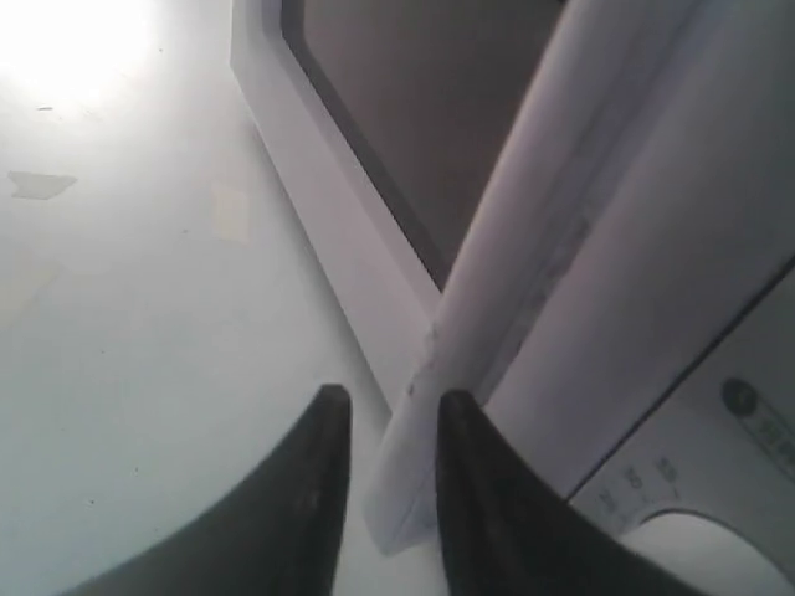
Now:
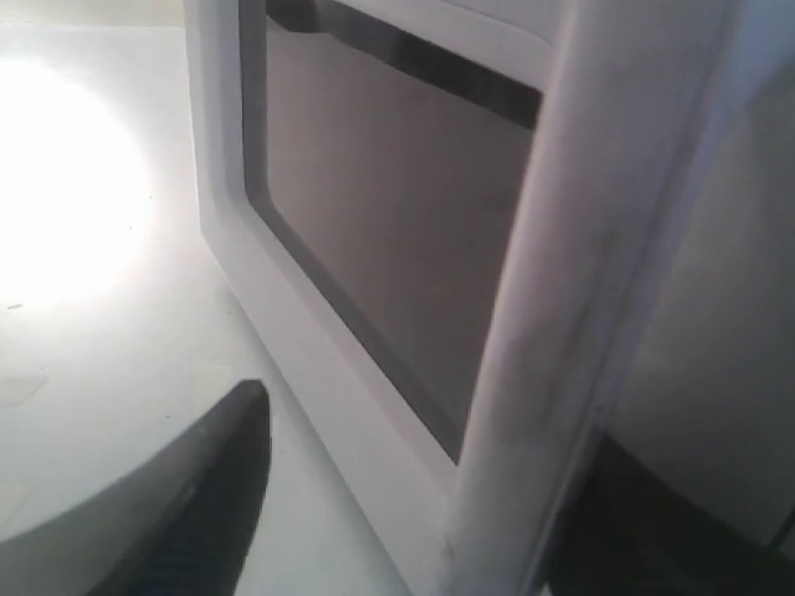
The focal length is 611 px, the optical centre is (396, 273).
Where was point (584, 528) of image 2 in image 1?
on the gripper
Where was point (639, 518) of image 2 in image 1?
on the gripper
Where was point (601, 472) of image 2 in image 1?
on the gripper
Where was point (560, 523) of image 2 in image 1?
moved
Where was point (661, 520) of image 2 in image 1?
on the gripper
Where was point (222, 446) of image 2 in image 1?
on the gripper
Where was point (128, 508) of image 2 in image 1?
on the gripper
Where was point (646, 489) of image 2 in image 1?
on the gripper
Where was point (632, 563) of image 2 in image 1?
on the gripper
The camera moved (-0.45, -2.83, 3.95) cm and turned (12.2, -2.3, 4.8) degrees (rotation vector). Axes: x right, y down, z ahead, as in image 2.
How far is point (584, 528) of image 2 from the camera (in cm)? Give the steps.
Same point in image 1: it moves with the camera, so can't triangulate
Depth ≈ 10.5 cm
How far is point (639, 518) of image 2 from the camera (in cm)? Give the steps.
Same point in image 1: it moves with the camera, so can't triangulate
Depth ≈ 8.8 cm
